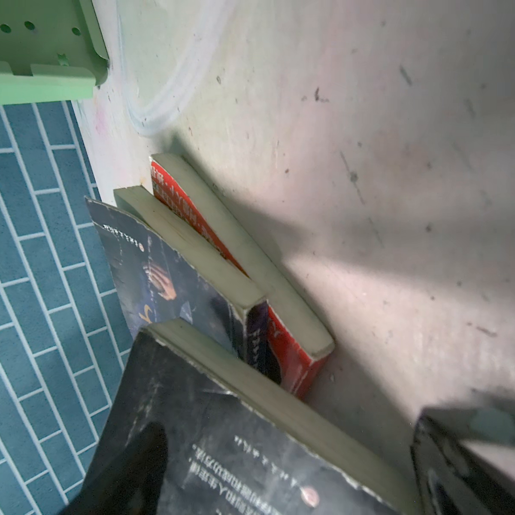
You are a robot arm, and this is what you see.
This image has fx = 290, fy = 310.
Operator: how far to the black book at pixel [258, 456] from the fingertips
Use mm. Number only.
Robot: 10
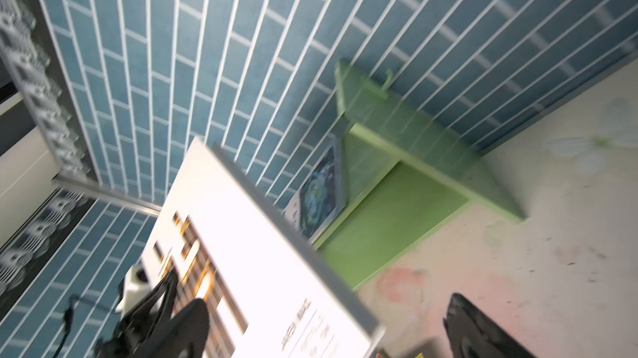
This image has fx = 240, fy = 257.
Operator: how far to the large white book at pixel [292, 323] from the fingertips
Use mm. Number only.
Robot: 106
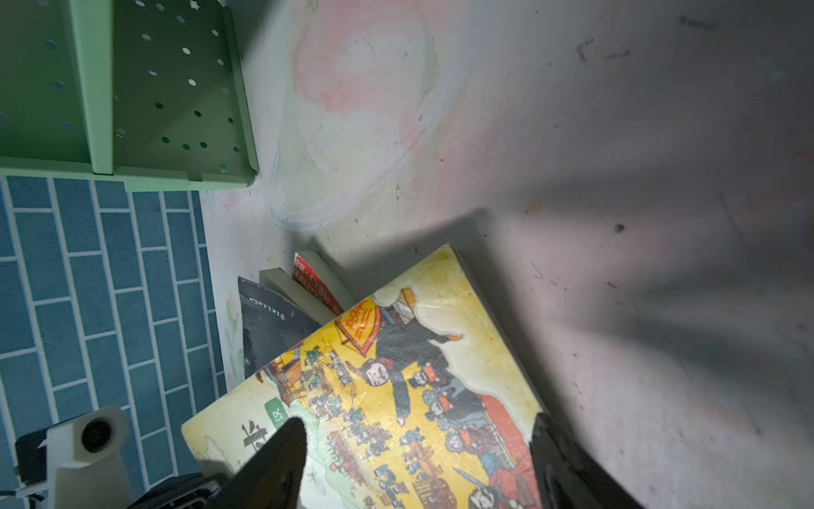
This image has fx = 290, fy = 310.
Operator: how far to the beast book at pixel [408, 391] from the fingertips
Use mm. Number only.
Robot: 52
